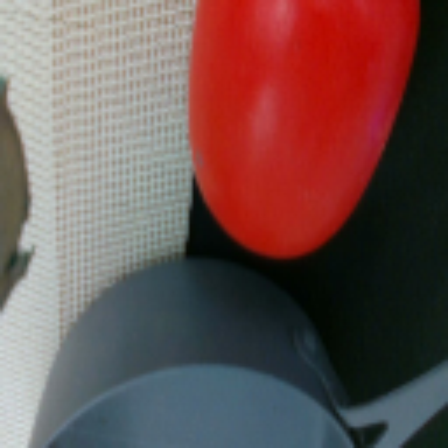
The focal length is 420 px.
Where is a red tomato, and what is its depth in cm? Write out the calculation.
Pixel: (295, 106)
Edge pixels: (190, 129), (390, 129)
Size in the image = 390 - 190 = 200 px
Real size: about 4.2 cm
Depth = focal length * real size / size in the image = 420 * 4.2 / 200 = 8.8 cm
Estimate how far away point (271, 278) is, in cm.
14.8
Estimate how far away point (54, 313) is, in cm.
15.1
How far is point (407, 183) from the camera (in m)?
0.133
